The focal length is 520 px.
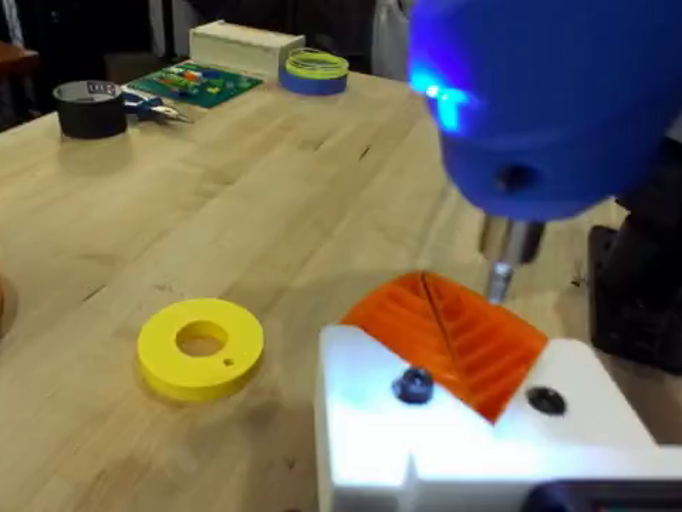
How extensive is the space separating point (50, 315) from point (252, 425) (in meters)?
0.187

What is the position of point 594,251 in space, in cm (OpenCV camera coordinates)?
(25.3, -0.5, 54.2)

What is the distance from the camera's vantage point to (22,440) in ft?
0.968

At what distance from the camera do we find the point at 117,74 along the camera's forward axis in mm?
1794

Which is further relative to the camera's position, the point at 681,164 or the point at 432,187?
the point at 432,187

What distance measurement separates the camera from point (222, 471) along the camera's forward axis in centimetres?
29.9

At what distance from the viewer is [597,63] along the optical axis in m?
0.070

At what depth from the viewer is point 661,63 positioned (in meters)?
0.071

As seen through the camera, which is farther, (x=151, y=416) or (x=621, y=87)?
(x=151, y=416)

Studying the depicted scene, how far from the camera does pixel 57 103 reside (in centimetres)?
62.2

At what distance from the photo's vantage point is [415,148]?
2.385 ft

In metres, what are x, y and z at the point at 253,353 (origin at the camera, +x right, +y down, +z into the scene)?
(-0.061, 0.068, 0.358)

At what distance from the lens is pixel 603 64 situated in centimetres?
7.0

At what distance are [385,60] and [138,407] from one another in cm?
133.0

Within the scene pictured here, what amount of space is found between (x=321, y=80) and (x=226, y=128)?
0.217 m

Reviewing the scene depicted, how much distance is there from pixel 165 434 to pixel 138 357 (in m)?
0.059

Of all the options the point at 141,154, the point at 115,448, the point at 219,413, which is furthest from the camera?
the point at 141,154

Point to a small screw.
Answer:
(411, 384)
